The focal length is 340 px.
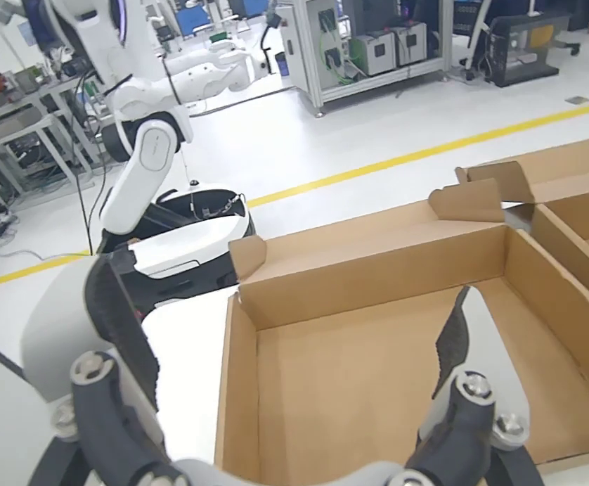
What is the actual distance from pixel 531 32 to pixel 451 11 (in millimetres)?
624

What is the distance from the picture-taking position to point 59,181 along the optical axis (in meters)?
3.435

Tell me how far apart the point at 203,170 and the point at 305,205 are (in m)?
1.131

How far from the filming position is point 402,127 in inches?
99.48

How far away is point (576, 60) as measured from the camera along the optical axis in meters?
2.801

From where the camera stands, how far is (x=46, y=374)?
7.5cm

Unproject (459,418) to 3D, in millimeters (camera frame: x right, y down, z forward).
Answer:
(38, 40, 74)

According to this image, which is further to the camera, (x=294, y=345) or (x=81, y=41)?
(x=81, y=41)

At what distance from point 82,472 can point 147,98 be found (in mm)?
1110

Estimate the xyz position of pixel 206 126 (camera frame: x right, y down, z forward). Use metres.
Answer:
(-0.905, -1.203, 3.535)

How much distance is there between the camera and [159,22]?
4554mm

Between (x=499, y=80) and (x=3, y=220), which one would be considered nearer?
(x=499, y=80)

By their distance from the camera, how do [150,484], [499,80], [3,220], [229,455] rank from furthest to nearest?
[3,220], [499,80], [229,455], [150,484]

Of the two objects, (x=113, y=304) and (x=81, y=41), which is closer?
(x=113, y=304)

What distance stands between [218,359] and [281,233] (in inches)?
59.02

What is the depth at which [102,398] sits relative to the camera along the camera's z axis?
2.74 inches

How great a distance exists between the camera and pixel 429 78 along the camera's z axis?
3191 millimetres

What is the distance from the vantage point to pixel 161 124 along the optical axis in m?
1.209

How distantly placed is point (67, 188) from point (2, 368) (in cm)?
333.6

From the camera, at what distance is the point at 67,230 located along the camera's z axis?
8.334ft

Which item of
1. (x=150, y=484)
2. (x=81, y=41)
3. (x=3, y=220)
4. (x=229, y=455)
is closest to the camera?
(x=150, y=484)

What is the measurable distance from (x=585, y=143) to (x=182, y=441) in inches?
30.43

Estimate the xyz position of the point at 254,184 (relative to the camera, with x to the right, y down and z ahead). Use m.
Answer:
(-0.277, -0.405, 2.382)
